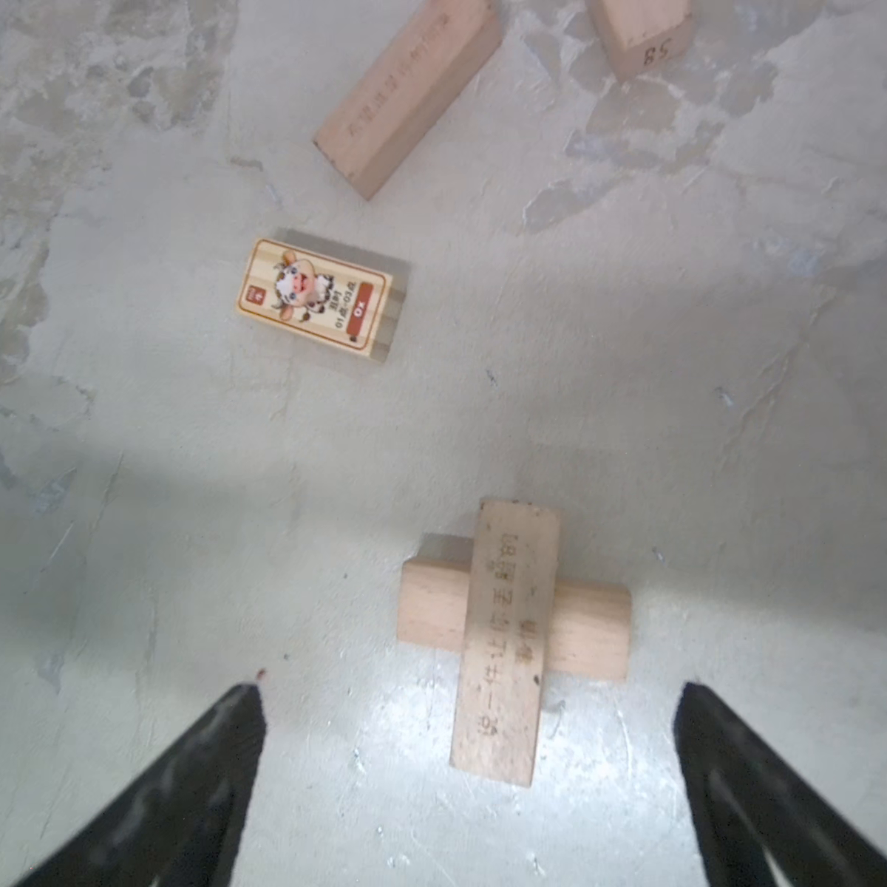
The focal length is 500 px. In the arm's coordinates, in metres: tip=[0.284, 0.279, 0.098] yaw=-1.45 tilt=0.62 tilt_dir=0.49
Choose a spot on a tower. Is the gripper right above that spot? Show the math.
Tower: at (510, 614)
Spot straight below the gripper: (510, 640)
Error right in the image ≈ 0.000 m
Error up in the image ≈ 0.007 m
Image right, in the arm's axes = (cos(yaw), sin(yaw)) = (cos(-1.45), sin(-1.45)) = (0.121, -0.993)
Image up, in the arm's axes = (-sin(yaw), cos(yaw)) = (0.993, 0.121)
Move = error right × image right + error up × image up = 0.000 × (0.121, -0.993) + 0.007 × (0.993, 0.121) = (0.007, 0.001) m
New position = tip + move = (0.284, 0.279) + (0.007, 0.001) = (0.291, 0.280) m
Length of the move = √(0.007² + 0.001²) = 0.007 m
Lined up (within 0.02 m)? 0.007 < 0.02, so yes
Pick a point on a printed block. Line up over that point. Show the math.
Printed block: at (318, 296)
Spot straight below the gripper: (510, 640)
Error right in the image ≈ -0.072 m
Error up in the image ≈ 0.107 m
Image right, in the arm's axes = (cos(yaw), sin(yaw)) = (cos(-1.45), sin(-1.45)) = (0.121, -0.993)
Image up, in the arm's axes = (-sin(yaw), cos(yaw)) = (0.993, 0.121)
Move = error right × image right + error up × image up = -0.072 × (0.121, -0.993) + 0.107 × (0.993, 0.121) = (0.098, 0.084) m
New position = tip + move = (0.284, 0.279) + (0.098, 0.084) = (0.382, 0.363) m
Length of the move = √(0.098² + 0.084²) = 0.129 m
Lined up before the move (within 0.02 m)? 0.129 ≥ 0.02, so no
